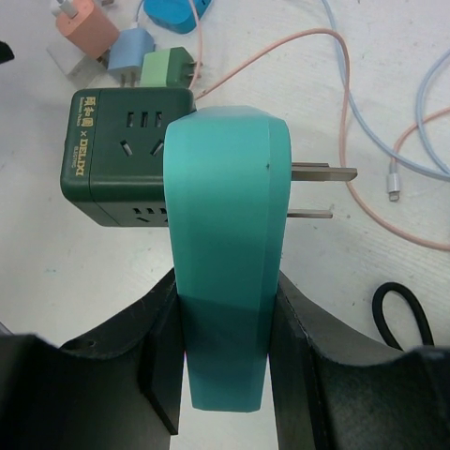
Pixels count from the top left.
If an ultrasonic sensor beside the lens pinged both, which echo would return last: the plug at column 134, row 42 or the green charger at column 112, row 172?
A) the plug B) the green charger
A
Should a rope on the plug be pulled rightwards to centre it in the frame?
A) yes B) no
A
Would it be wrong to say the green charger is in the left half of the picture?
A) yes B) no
B
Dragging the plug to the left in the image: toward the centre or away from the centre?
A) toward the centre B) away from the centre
B
